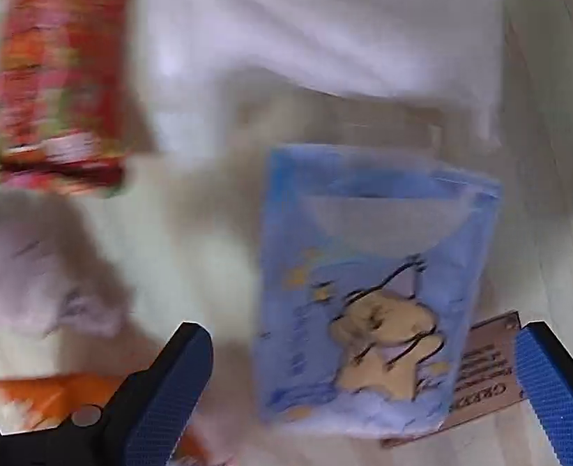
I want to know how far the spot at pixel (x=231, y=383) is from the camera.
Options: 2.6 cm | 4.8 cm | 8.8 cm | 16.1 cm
16.1 cm
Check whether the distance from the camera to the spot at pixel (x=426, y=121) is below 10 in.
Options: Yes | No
Yes
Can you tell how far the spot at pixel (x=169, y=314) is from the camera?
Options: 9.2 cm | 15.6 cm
15.6 cm
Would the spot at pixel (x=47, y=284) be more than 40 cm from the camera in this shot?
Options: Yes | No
No
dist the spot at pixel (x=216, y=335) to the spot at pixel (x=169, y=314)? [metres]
0.020 m
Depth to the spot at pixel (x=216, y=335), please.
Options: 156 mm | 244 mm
156 mm
